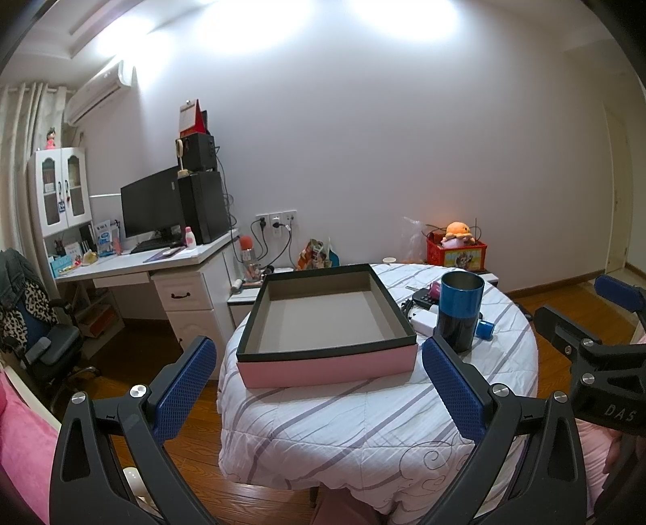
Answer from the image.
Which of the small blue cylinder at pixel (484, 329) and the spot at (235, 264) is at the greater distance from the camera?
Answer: The spot at (235, 264) is further away.
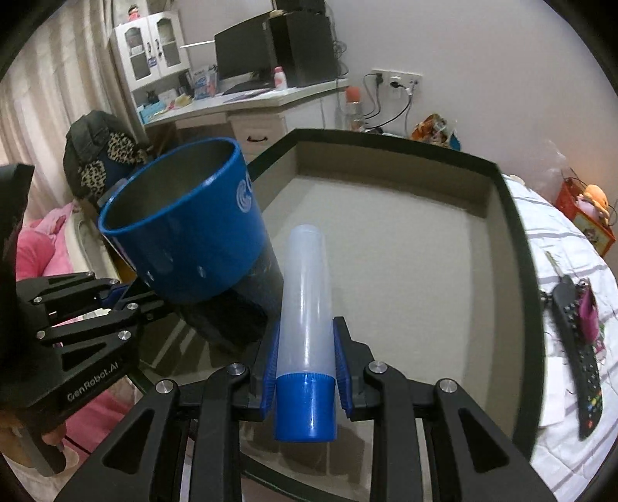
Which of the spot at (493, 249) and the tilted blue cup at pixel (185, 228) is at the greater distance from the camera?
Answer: The spot at (493, 249) is further away.
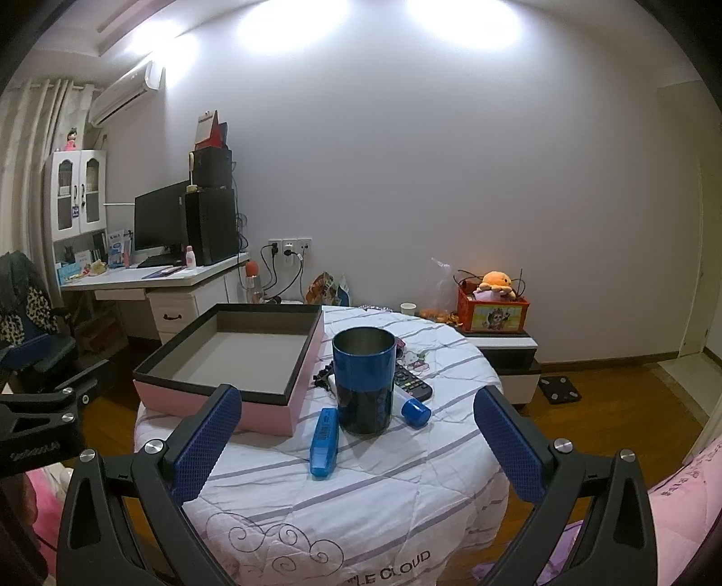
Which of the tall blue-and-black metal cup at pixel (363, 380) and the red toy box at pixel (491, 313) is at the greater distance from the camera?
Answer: The red toy box is further away.
